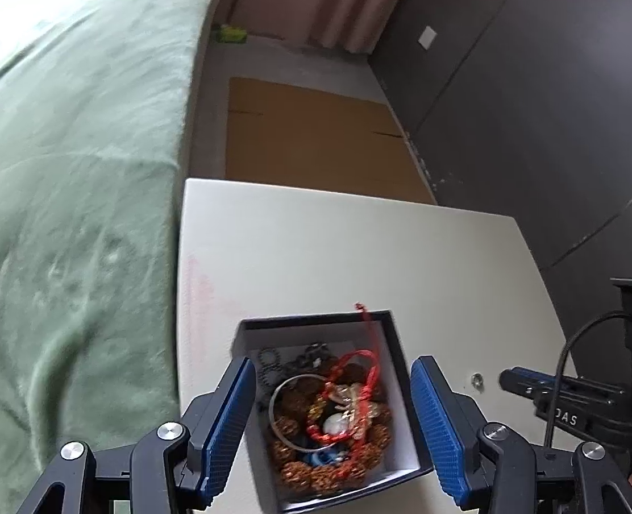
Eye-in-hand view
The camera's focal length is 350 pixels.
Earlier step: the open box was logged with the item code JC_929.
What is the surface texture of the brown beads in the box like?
The brown beads have a rough, bumpy surface.
What's the distance to the white table at (329, 253) from the camera position (inches)? Leave out the unit.
12.5
Looking at this photo, what's the depth of pixel (111, 473) (inches)? Leave out the unit.
2.4
How far away does pixel (232, 177) sit from the point where this was shot (inches)? Leave out the unit.
36.6
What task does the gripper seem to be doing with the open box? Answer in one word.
Grasping
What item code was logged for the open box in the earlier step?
The open box was logged with the item code JC_929.
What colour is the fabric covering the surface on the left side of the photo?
The fabric on the left is pale green.
